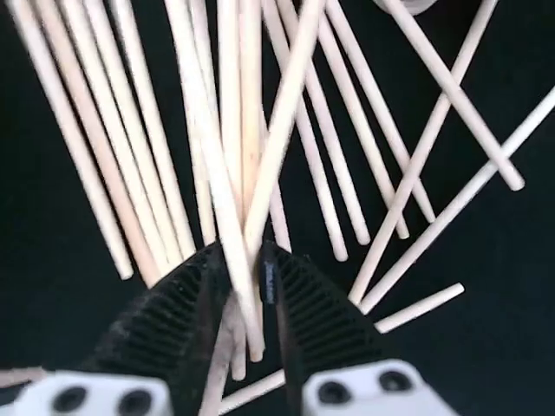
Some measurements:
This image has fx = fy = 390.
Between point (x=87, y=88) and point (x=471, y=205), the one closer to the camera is point (x=87, y=88).
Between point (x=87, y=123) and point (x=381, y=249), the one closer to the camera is point (x=87, y=123).
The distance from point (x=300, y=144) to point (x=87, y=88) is 85 mm.
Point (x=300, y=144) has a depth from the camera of 167 mm.
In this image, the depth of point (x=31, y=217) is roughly 149 mm.
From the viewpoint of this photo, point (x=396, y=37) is 167 mm away.
